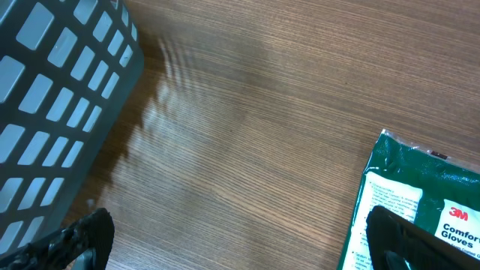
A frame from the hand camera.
1. In the wrist camera image, what side-to-side and up-down translation aligns the tool tip with the grey basket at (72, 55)?
Shift it 12.6cm to the left and 4.6cm up.
2. teleop check: sideways distance from claw to the packet?
Approximately 17.3cm to the right.
3. Approach-axis distance from fingertips to the packet, please.
Around 12.0cm forward.
